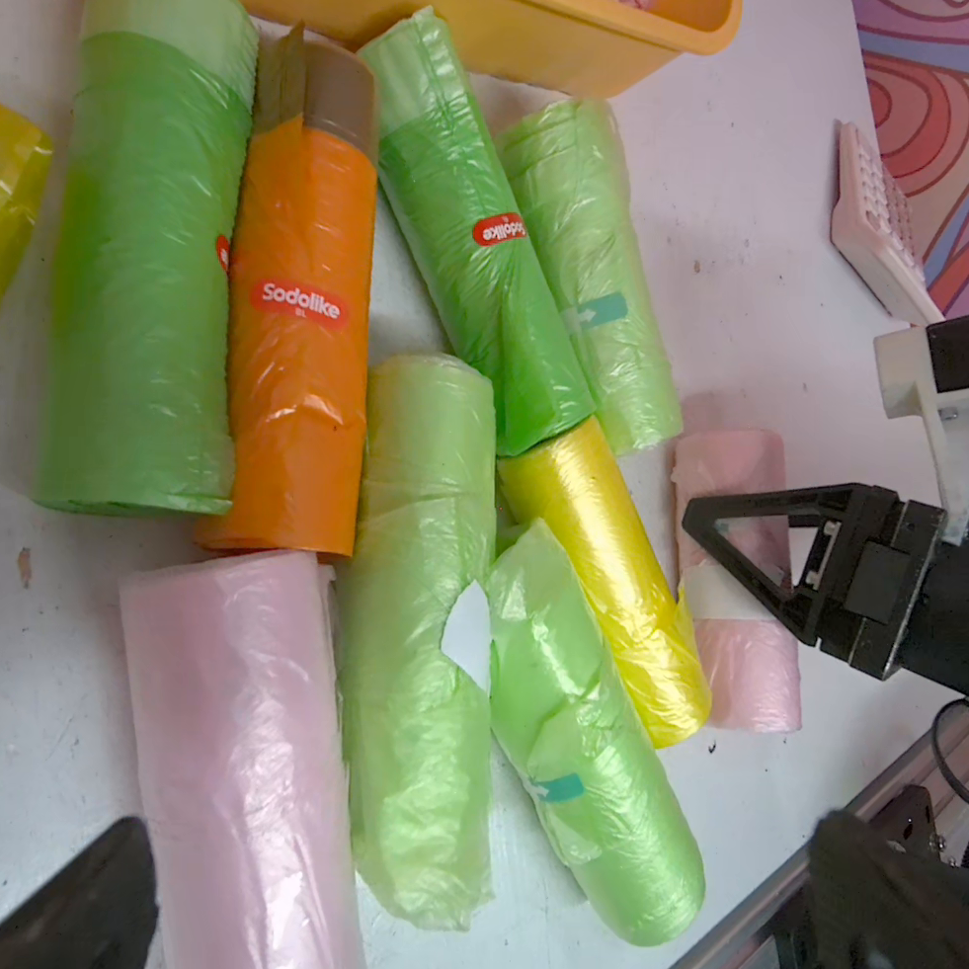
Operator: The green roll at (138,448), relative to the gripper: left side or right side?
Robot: I'm going with left.
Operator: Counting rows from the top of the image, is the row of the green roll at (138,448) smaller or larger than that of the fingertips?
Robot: The row number is smaller for the green roll at (138,448).
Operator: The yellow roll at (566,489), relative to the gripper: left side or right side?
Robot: I'm going with right.
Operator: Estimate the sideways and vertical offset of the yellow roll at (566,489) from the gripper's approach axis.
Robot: It's 35mm to the right and 28mm down in the gripper's frame.
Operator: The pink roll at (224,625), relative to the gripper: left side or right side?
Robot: I'm going with left.
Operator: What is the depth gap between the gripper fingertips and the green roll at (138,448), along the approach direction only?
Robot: 85mm.
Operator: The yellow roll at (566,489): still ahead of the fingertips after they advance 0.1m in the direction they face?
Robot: yes
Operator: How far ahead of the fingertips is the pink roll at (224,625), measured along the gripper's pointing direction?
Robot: 68mm.
